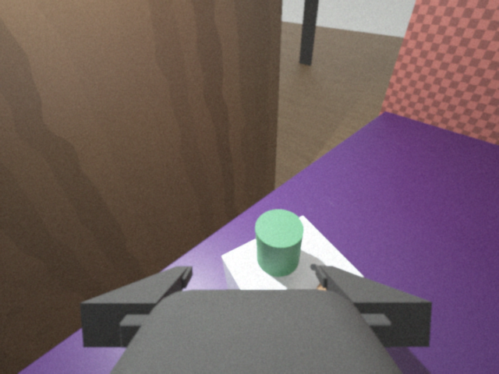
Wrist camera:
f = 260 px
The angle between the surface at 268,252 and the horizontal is 90°.
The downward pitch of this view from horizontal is 41°.
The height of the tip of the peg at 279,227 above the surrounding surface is 1.8 inches.
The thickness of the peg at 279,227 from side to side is 1.6 inches.
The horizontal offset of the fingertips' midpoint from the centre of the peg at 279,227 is 2.7 inches.
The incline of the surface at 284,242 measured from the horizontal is 1°.
